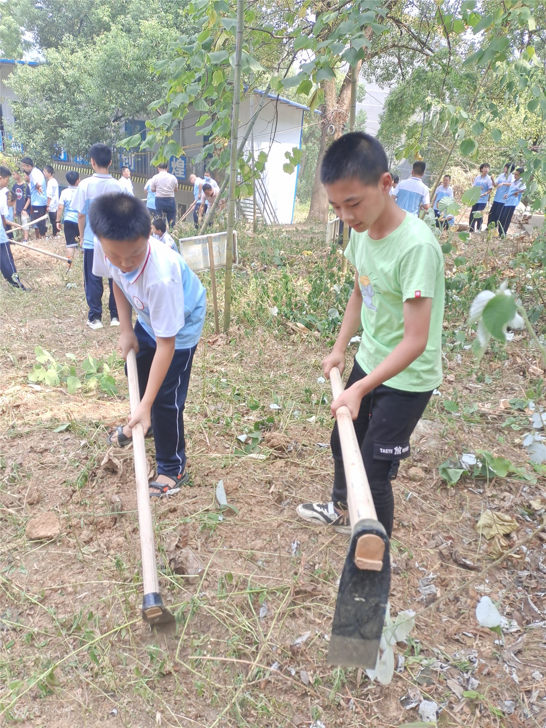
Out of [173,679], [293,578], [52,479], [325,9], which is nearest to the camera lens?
[173,679]

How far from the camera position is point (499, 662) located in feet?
5.80

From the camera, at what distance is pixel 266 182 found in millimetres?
15602

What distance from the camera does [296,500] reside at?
2.57 metres

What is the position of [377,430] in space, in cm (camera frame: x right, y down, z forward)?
(37, 23, 176)

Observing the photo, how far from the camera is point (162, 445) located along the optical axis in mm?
2537

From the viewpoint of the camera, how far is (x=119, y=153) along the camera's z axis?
52.3 feet

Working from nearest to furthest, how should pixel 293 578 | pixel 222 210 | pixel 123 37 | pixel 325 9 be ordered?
1. pixel 293 578
2. pixel 325 9
3. pixel 222 210
4. pixel 123 37

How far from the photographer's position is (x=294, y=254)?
7.14m

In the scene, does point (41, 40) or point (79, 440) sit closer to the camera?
point (79, 440)

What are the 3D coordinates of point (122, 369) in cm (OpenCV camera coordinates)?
(-119, 4, 400)

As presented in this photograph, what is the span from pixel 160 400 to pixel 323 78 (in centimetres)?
215

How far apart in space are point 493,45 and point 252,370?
8.63ft

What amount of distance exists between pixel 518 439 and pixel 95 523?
2.47 meters

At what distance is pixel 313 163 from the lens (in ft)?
76.2

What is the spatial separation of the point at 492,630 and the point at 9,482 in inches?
92.4

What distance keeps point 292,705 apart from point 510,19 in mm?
3641

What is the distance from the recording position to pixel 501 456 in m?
2.94

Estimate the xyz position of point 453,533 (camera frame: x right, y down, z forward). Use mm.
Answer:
(861, 807, 2402)

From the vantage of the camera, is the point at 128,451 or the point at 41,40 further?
the point at 41,40

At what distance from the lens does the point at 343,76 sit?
12625mm

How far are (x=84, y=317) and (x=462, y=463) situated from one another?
4297mm
